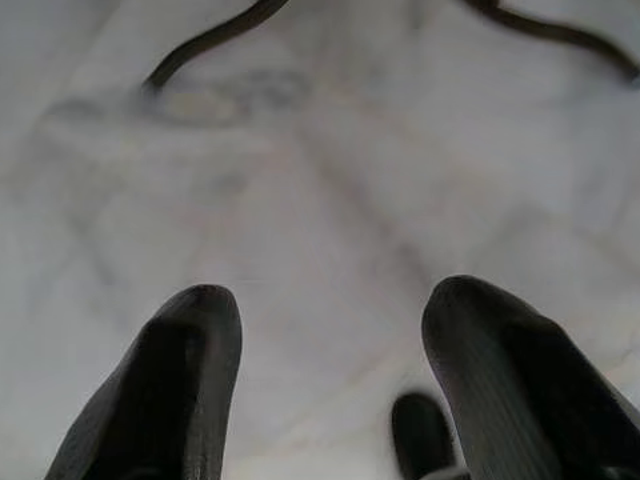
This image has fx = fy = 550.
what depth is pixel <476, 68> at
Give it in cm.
Roughly 81.0 cm
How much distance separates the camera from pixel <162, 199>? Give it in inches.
Roughly 30.7 in
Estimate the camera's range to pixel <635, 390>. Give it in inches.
Roughly 24.7 in
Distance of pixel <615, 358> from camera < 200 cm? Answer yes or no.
Yes
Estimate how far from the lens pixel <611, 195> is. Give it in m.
Roughly 0.712 m
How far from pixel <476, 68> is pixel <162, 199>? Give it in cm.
Roughly 49.7 cm
